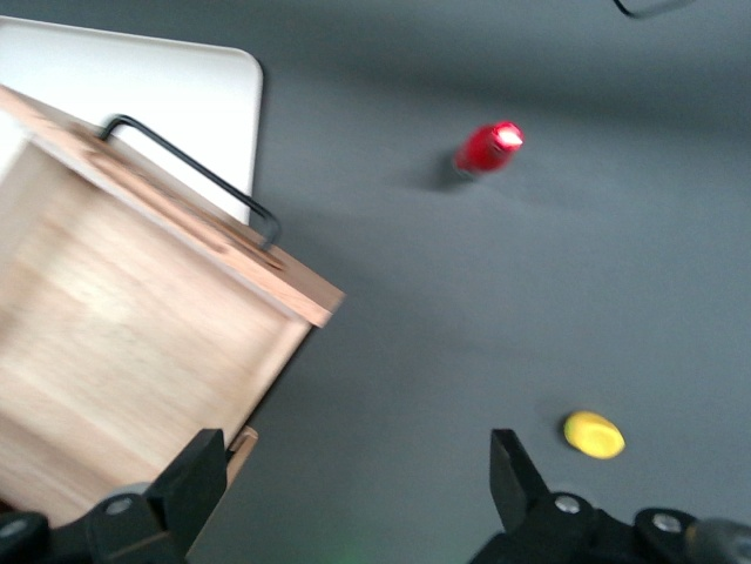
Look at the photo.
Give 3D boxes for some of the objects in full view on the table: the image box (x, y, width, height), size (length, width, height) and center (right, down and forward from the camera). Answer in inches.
1. red bottle: [453, 121, 70, 55], [1.7, 1.6, 7.2], [4.9, -5.9, 21.2] in

